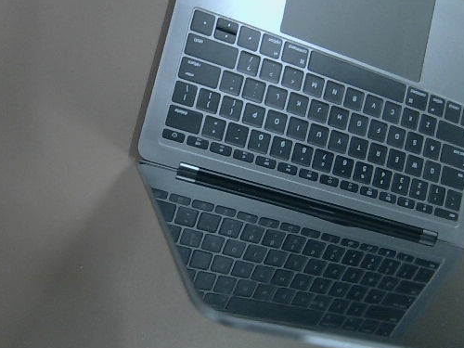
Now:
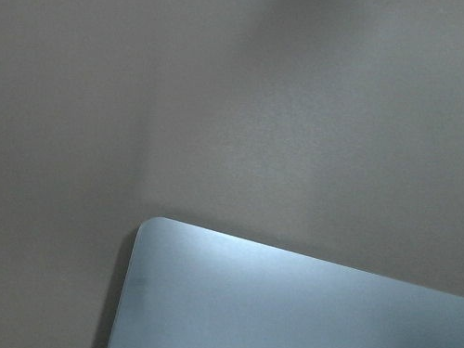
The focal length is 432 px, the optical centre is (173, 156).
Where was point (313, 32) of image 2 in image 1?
out of view
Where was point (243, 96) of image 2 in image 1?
out of view
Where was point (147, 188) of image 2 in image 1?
out of view
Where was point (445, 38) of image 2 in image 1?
out of view
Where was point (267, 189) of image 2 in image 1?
out of view
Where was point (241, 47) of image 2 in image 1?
out of view
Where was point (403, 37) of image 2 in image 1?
out of view
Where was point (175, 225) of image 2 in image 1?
out of view
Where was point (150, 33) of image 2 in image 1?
out of view
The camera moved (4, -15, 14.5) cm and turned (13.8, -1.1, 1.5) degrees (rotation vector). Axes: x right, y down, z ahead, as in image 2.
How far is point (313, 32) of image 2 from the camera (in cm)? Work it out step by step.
Match in image 1: out of view, so can't triangulate
Depth by eye ≈ 28.6 cm
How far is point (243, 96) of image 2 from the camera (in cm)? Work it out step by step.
Match in image 1: out of view, so can't triangulate
Depth by eye ≈ 26.2 cm
